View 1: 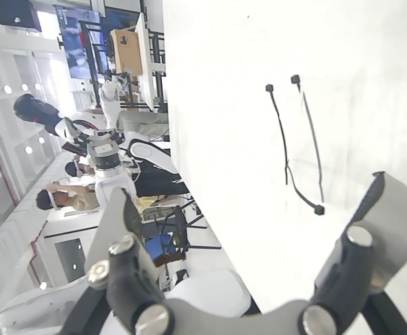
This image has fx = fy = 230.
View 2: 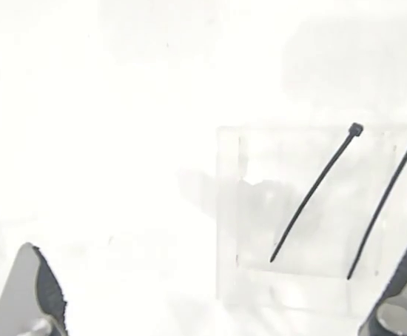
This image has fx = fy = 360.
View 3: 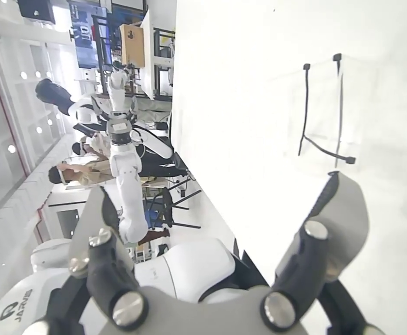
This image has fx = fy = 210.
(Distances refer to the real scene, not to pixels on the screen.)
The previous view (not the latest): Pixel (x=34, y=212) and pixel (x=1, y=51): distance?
0.11 m

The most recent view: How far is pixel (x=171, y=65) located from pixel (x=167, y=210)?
1.71 m

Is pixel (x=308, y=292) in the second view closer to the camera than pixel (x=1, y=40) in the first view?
Yes

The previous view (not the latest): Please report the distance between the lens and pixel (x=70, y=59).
0.23 m

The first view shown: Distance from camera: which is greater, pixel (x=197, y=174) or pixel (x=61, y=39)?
Pixel (x=61, y=39)

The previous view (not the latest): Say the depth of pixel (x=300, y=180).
0.19 m

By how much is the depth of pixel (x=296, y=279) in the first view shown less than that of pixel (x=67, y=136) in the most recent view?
5.26 m

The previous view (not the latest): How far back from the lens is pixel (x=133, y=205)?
0.22 m

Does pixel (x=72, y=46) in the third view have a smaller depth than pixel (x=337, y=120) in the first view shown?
No

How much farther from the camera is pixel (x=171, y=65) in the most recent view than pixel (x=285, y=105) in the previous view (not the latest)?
1.36 m

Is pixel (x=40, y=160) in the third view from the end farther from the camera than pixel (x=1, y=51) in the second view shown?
Yes

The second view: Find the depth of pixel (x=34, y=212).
0.25 m

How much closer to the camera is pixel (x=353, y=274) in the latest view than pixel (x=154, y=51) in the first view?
2.18 m

